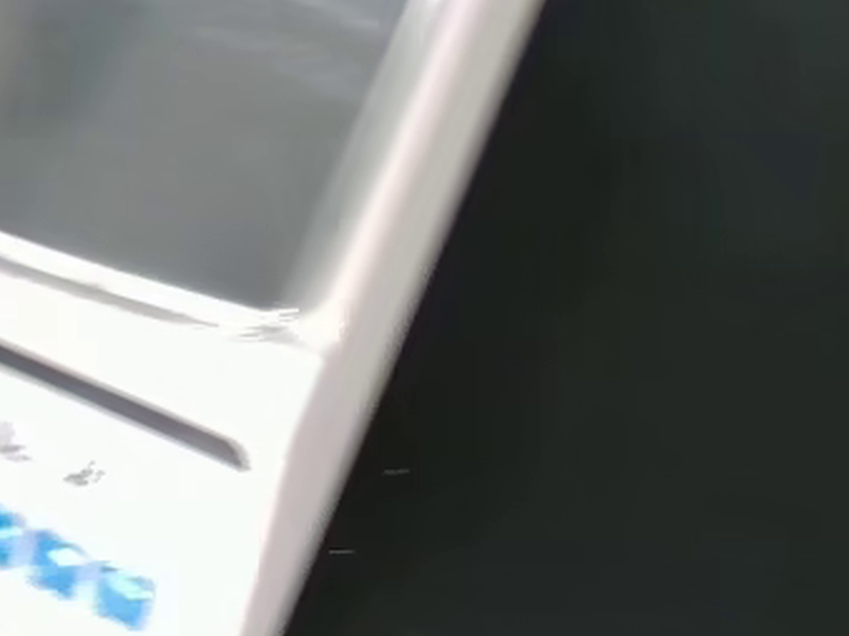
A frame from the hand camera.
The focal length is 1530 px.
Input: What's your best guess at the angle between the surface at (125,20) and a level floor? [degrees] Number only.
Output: 1
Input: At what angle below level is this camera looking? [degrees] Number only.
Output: 74
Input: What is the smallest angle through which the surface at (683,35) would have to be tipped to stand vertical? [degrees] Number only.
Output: 90
